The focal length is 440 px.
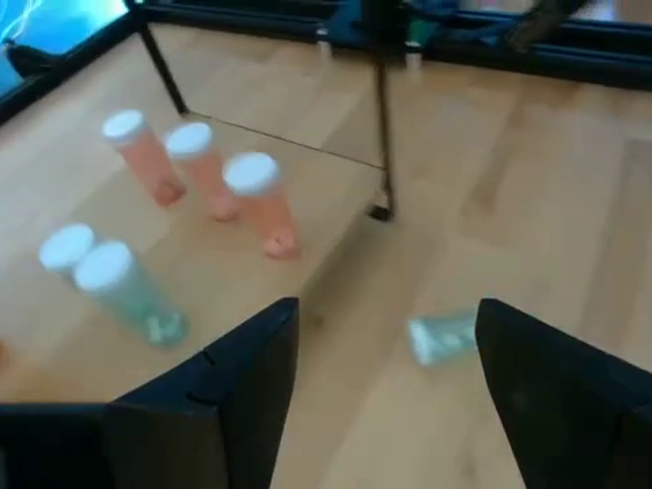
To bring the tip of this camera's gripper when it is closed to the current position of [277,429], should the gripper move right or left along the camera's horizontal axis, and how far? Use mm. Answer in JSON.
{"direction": "left", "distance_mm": 25}

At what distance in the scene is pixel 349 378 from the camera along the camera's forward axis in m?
0.257

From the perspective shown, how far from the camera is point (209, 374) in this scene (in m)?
0.069

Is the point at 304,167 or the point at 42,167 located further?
the point at 42,167

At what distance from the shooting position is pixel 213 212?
0.947 feet

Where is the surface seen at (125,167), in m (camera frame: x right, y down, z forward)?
(-0.156, -0.060, 0.349)

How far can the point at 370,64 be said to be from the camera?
1.527 ft

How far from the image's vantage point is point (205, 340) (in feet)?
0.783

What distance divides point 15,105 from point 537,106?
570 mm

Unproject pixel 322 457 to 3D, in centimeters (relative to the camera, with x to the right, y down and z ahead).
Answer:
(-0.2, 11.3, 23.2)

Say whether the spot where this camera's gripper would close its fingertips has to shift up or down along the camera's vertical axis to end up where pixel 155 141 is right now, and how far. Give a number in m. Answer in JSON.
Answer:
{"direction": "up", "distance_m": 0.086}

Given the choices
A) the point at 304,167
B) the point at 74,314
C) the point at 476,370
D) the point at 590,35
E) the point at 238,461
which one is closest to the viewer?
the point at 238,461

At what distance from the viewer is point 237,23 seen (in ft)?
1.798

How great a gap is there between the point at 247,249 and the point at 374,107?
0.216 m

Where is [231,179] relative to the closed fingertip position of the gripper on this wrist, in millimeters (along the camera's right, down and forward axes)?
(-62, -52, 113)

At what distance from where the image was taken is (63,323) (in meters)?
0.263

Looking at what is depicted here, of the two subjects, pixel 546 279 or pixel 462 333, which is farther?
pixel 546 279

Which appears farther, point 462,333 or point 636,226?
point 636,226

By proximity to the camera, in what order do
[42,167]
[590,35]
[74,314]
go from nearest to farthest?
1. [74,314]
2. [590,35]
3. [42,167]

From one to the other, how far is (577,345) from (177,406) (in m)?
0.067

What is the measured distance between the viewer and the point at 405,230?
0.318 m

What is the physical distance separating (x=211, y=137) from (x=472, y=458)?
0.222 metres

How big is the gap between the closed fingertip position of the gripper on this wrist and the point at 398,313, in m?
0.173

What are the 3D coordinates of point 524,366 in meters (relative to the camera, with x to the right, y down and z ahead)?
(0.038, 0.023, 0.081)

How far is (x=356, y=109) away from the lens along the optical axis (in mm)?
421

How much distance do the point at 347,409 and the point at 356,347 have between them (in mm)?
38
